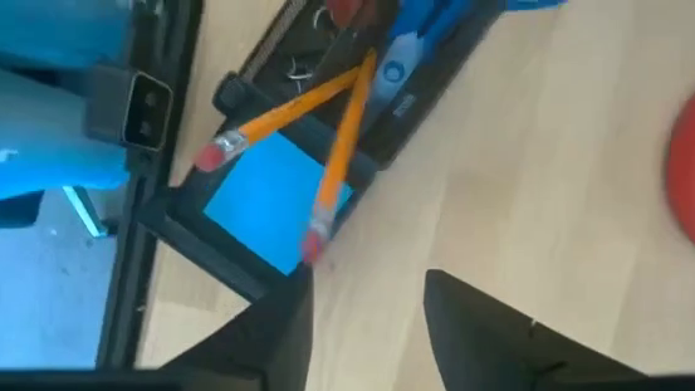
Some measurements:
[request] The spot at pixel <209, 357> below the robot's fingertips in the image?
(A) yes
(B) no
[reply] A
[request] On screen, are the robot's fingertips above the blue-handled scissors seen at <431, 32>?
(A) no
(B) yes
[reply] A
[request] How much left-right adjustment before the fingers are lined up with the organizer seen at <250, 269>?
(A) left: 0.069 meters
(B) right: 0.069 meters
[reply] A
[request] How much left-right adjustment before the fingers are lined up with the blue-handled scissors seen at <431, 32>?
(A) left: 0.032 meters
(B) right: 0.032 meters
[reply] B
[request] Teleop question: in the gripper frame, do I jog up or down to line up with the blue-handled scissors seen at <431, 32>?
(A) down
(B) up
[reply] B
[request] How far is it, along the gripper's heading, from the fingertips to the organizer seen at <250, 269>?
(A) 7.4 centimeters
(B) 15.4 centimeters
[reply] B
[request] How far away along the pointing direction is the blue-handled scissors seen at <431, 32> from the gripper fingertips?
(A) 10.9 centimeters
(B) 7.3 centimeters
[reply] A
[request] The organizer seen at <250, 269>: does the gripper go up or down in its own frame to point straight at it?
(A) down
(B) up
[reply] A
